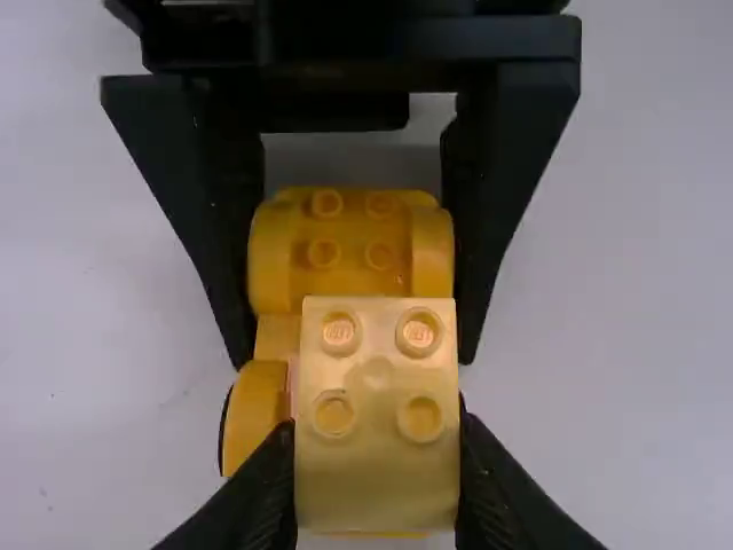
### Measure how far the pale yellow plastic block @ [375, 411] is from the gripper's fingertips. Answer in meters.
0.012 m

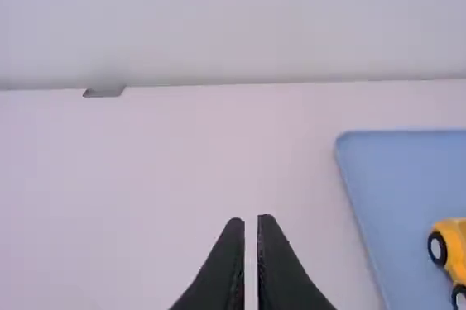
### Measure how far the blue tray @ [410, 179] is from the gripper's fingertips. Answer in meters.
0.345 m

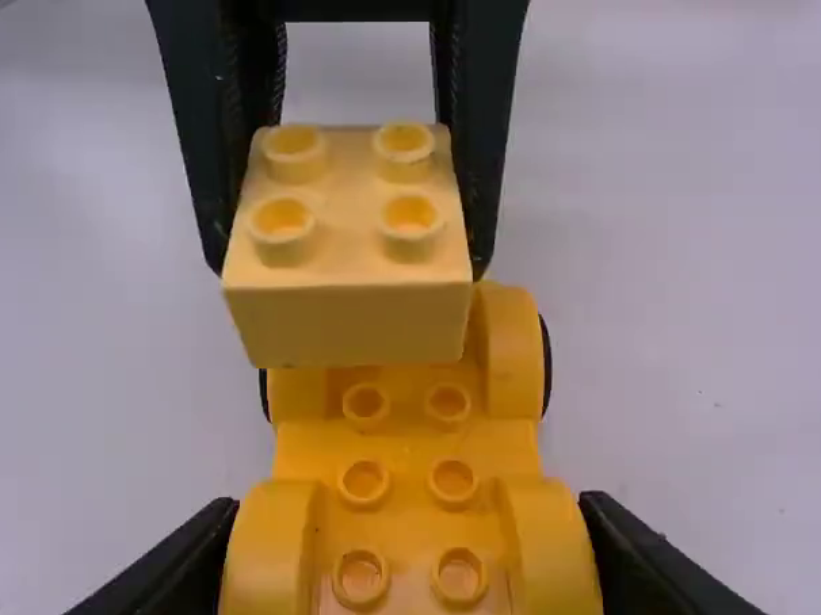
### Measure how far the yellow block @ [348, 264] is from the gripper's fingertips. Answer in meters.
0.050 m

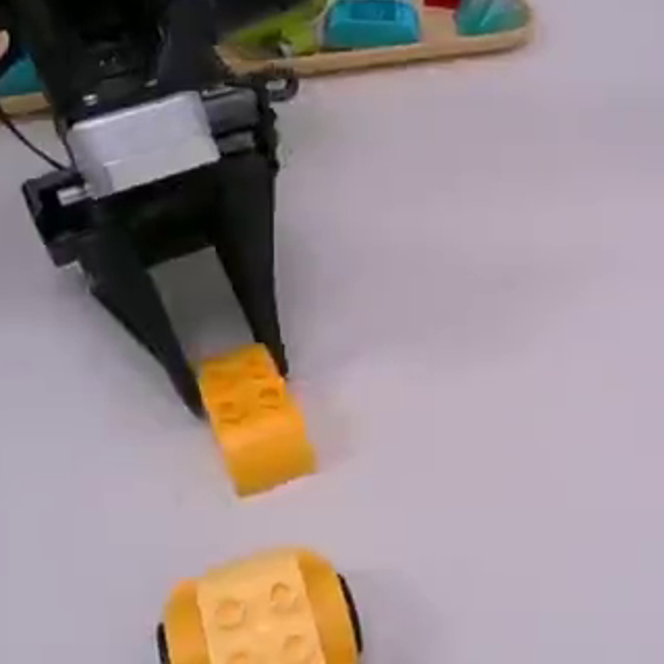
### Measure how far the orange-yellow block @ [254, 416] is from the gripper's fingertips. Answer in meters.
0.215 m

